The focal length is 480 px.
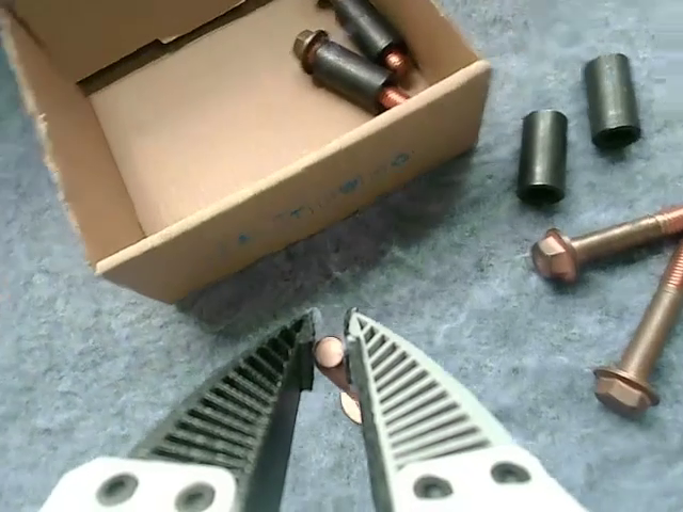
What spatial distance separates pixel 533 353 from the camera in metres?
0.18

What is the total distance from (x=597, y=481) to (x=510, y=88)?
0.16 meters

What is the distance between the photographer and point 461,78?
0.16 m

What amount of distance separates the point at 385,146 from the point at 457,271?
0.195 feet

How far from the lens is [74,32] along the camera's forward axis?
21.5 centimetres

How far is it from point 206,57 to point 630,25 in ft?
0.64

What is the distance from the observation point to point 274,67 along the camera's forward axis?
231 mm

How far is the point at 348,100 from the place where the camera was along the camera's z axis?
0.22 metres

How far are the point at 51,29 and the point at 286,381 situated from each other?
0.20 meters

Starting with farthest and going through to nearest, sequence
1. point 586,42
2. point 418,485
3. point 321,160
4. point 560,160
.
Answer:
point 586,42 > point 560,160 > point 321,160 > point 418,485

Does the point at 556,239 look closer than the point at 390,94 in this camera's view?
Yes

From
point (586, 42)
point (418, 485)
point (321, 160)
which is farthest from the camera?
point (586, 42)

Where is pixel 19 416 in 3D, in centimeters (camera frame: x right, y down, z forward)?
(-13.5, 6.8, 20.3)

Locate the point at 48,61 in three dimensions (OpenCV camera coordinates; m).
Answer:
(-0.132, -0.088, 0.218)

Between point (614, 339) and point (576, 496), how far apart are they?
57 mm

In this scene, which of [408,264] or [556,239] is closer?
[556,239]

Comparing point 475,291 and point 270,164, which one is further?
point 270,164

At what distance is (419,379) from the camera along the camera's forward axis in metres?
0.10

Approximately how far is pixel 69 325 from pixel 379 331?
16.1 cm

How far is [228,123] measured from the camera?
226mm

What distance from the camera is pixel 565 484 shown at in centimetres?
16.7

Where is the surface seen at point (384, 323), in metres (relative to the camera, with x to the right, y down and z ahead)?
(0.018, 0.027, 0.192)

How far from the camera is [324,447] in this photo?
18.2 cm
